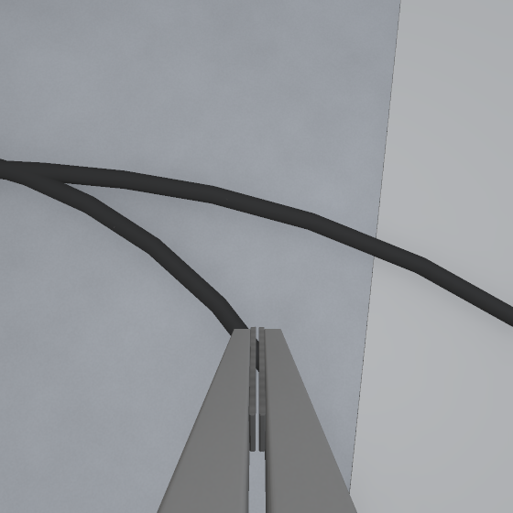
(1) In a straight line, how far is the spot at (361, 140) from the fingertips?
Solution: 9.6 centimeters.
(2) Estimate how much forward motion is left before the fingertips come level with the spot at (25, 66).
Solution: 8.4 centimeters.
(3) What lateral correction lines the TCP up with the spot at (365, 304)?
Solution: 4.3 centimeters to the right.
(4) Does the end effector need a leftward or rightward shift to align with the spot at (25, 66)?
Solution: Left.
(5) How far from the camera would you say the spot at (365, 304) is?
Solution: 14.2 centimeters.
